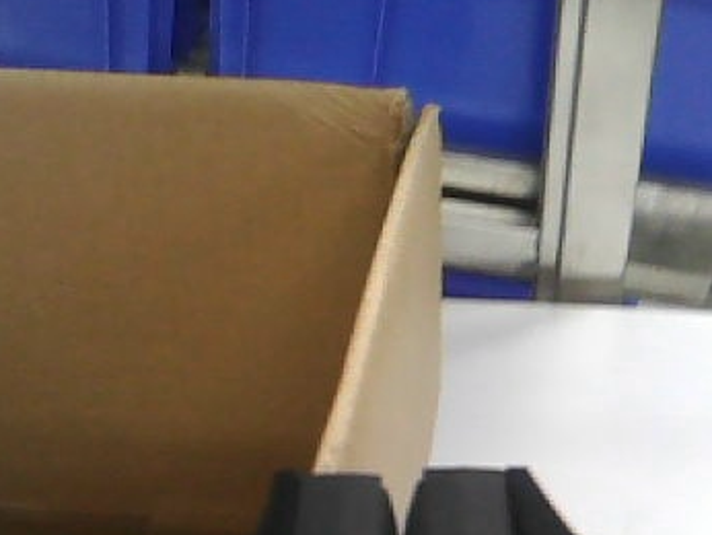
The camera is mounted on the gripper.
Measured from the camera, the point at (73, 307) is nineteen inches away.
From the viewpoint of this photo, the point at (73, 11) is twenty-nine inches away.
The estimated depth of the point at (375, 496) from the camera is four inches.
Measured in 3D, the distance from the point at (375, 496) to the point at (155, 215) is fourteen inches.
In the real scene, the point at (73, 11) and the point at (44, 118) are separated by fourteen inches, point to point.
The point at (274, 313) has a depth from the camera of eighteen inches.
